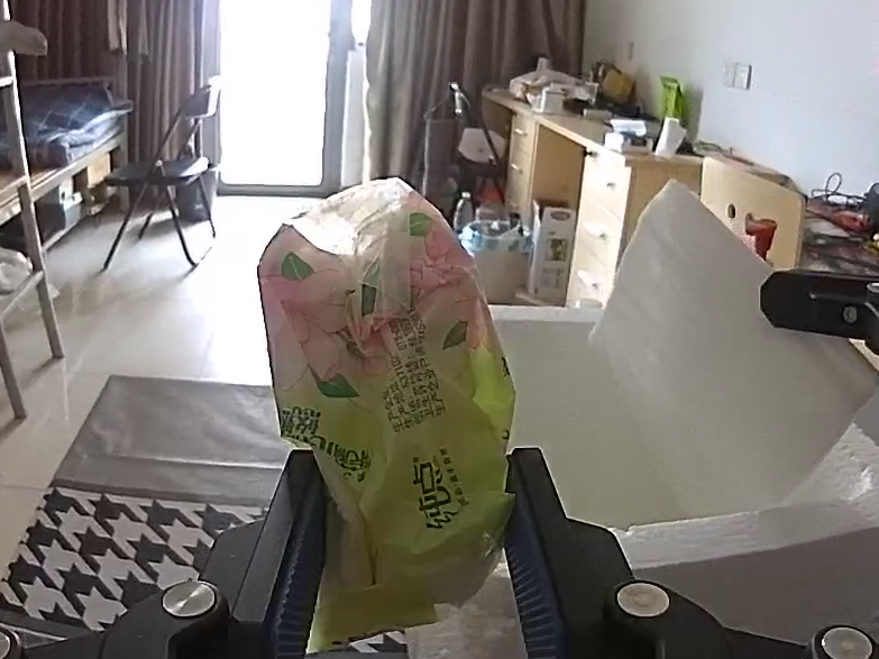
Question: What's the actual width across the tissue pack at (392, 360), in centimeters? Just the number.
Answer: 4.0

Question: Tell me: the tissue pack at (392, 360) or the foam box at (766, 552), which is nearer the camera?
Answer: tissue pack

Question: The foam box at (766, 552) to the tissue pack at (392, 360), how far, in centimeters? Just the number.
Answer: 14.2

